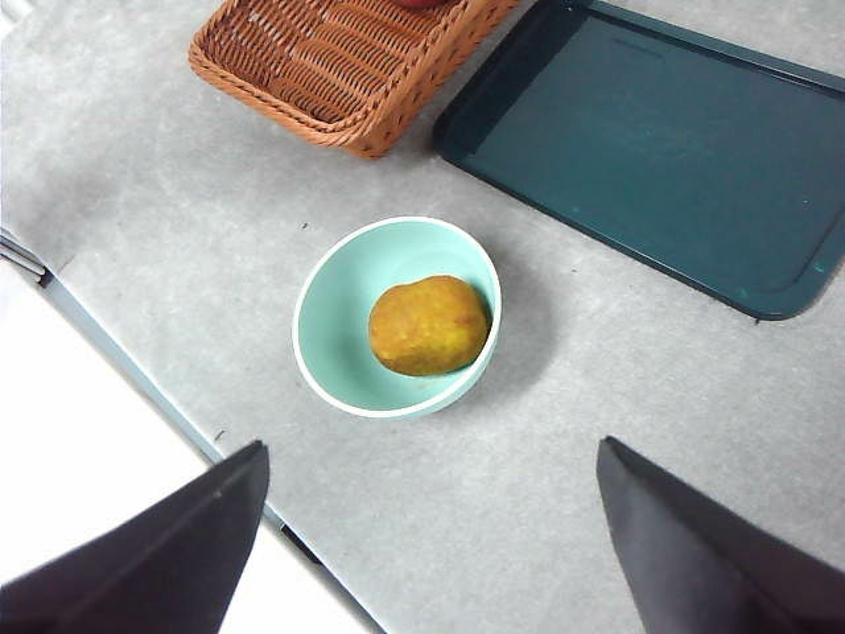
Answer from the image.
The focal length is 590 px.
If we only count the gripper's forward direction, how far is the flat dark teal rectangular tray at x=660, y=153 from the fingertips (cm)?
28.8 centimeters
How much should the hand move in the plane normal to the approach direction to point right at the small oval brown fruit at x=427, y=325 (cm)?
left 0.4 centimeters and down 5.2 centimeters
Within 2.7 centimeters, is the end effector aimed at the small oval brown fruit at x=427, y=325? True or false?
false
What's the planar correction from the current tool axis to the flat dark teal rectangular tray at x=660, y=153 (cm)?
right 14.5 centimeters and up 3.0 centimeters
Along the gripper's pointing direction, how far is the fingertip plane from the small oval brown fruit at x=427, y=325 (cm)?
19.9 centimeters
